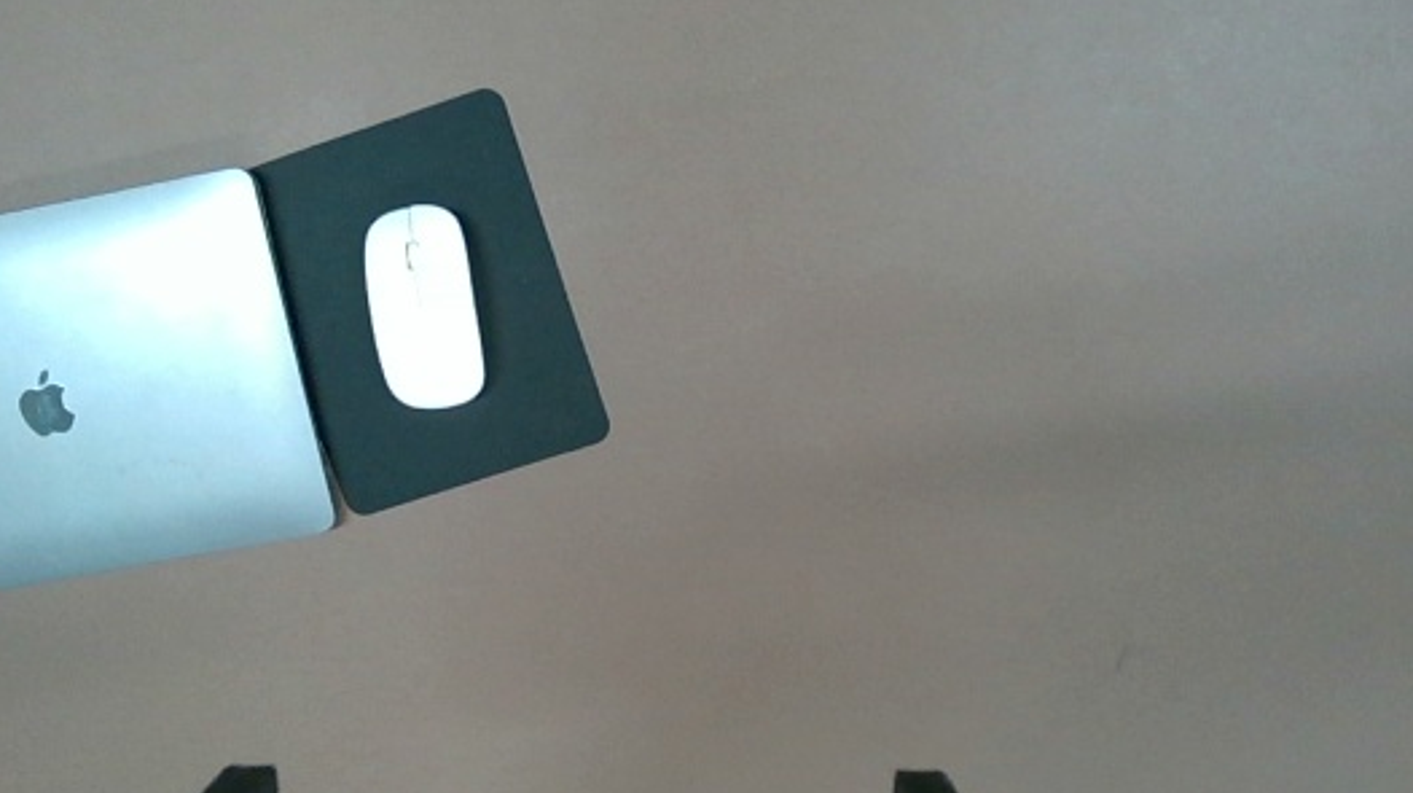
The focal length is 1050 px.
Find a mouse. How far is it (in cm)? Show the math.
Location: (428, 302)
Edge pixels: (407, 209), (437, 406)
Apparent size = sqrt((437 - 407)**2 + (406 - 209)**2) = 199 px
True size ~ 11.0 cm
Distance from the camera = focal length * true size / apparent size = 1050 * 11.0 / 199 = 58.0 cm
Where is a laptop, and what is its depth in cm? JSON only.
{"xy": [52, 391], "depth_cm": 59.2}
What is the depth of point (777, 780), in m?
0.647
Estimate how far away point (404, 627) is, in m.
0.629
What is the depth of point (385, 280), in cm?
57.3
